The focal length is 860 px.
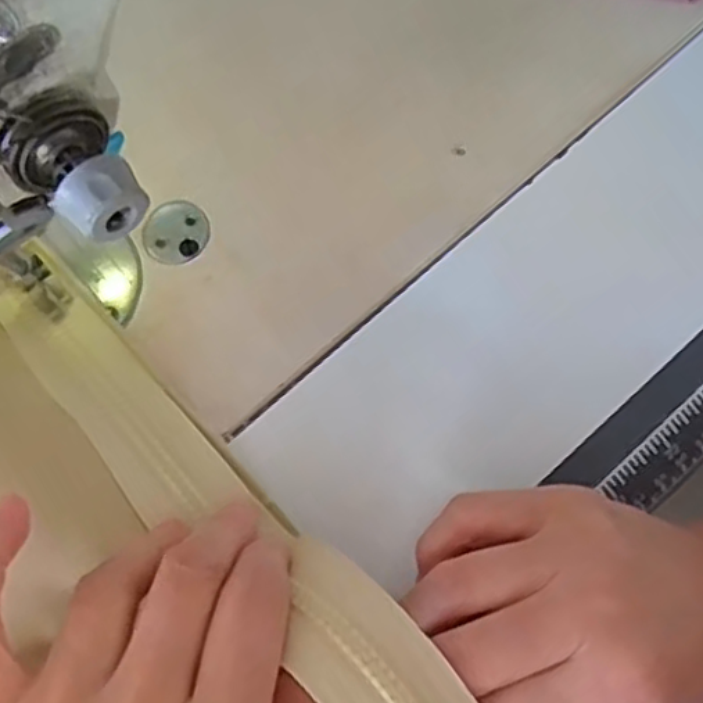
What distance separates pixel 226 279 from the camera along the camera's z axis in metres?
0.316

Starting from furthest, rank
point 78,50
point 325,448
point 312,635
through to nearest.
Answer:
point 325,448 → point 312,635 → point 78,50

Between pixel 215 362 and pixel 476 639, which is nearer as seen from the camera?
pixel 476 639

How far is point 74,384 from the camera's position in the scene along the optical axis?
0.298 metres

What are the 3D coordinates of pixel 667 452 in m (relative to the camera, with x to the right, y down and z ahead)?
(0.108, 0.034, 0.289)

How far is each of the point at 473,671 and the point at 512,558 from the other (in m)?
0.033

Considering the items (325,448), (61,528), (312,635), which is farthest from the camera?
(325,448)

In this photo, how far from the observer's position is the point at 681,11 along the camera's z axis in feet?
1.086

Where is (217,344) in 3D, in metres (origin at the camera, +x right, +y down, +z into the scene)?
(-0.048, -0.003, 0.310)

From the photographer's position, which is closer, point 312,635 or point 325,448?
point 312,635

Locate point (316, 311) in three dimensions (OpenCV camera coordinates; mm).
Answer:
(-12, -15, 311)

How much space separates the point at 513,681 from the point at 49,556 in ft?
0.459

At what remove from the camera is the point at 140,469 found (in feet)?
0.940

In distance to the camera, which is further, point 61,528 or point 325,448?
point 325,448

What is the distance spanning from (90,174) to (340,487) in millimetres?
148

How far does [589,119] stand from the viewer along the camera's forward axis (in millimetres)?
321

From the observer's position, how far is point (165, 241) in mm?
322

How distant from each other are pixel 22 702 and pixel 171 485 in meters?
0.090

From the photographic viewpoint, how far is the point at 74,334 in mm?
308

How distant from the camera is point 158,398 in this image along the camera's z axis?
0.301 metres

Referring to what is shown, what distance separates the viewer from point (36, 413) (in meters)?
0.282

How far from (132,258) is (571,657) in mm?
203

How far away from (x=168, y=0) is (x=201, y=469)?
181mm
